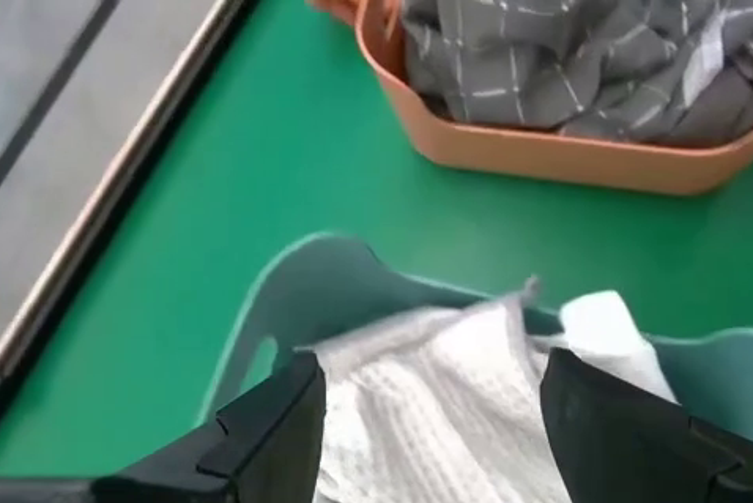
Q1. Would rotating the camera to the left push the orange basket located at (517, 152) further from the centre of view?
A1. Yes

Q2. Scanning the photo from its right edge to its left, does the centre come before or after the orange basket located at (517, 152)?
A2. After

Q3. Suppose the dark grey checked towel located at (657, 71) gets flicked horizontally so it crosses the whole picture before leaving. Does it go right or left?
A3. Left

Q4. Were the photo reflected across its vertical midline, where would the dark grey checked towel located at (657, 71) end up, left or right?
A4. Left

